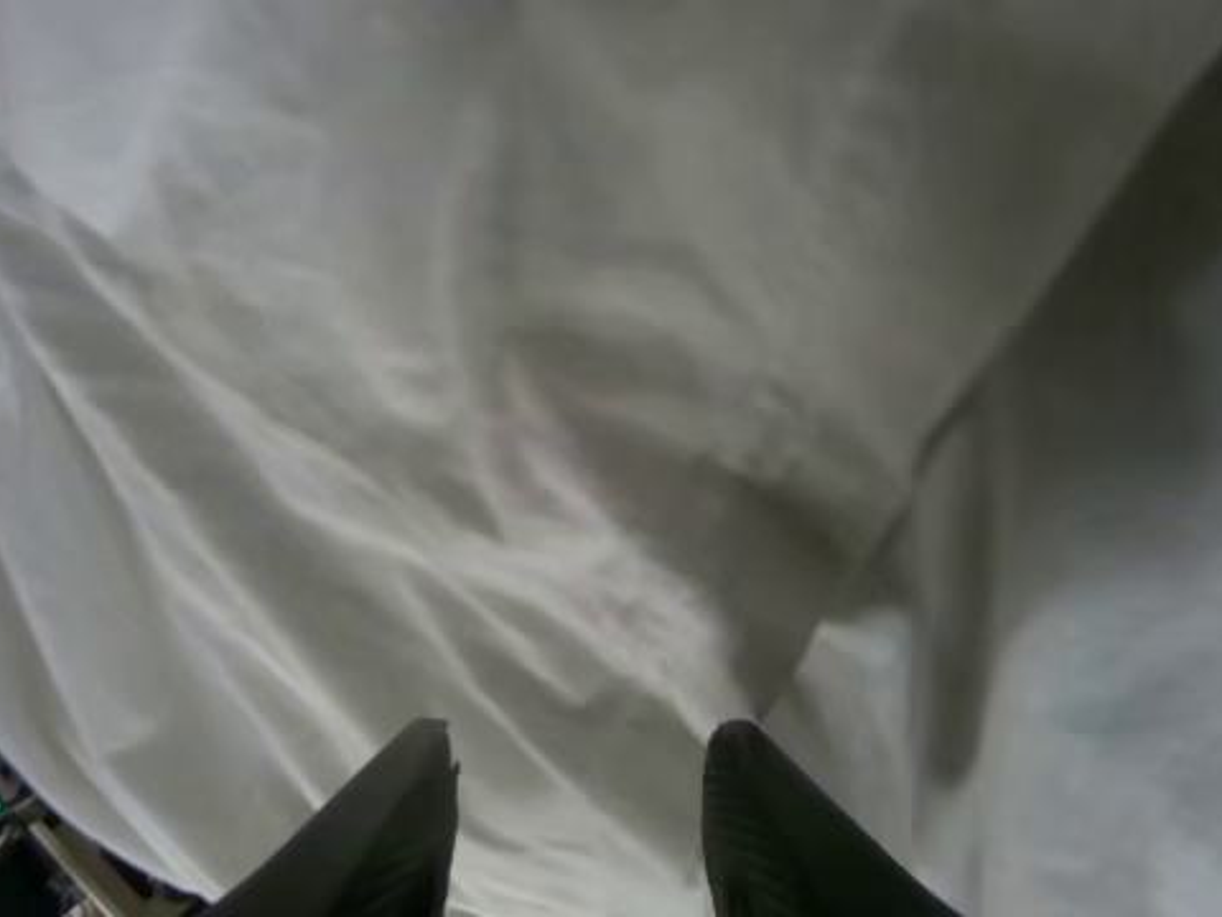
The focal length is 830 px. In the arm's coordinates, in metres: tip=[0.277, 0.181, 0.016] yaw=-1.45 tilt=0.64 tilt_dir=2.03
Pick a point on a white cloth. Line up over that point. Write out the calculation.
White cloth: pixel (385, 345)
Spot straight below the gripper: (697, 611)
Gap right in the picture ≈ -0.056 m
Gap up in the picture ≈ 0.024 m
Picture right, in the arm's axes = (cos(yaw), sin(yaw)) = (cos(-1.45), sin(-1.45)) = (0.121, -0.993)
Picture up, in the arm's axes = (-sin(yaw), cos(yaw)) = (0.993, 0.121)
Move = gap right × picture right + gap up × picture up = -0.056 × (0.121, -0.993) + 0.024 × (0.993, 0.121) = (0.017, 0.059) m
Goal = tip + move = (0.277, 0.181) + (0.017, 0.059) = (0.294, 0.240) m
Length of the move = √(0.017² + 0.059²) = 0.061 m
Lined up to begin with (within 0.02 m)? 0.061 ≥ 0.02, so no
